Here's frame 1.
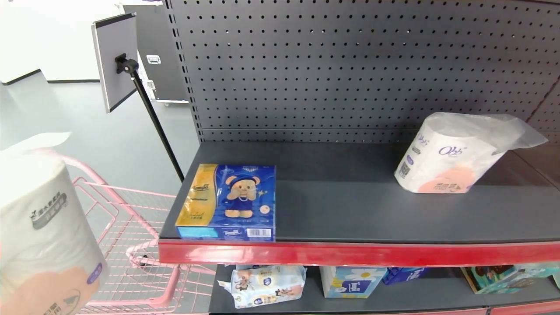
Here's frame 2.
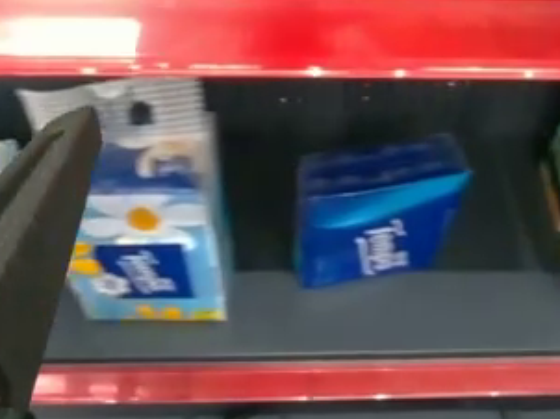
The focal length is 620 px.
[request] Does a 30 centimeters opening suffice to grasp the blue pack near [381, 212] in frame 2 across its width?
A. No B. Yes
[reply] B
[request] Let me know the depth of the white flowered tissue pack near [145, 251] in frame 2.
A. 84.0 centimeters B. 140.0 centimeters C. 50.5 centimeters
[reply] C
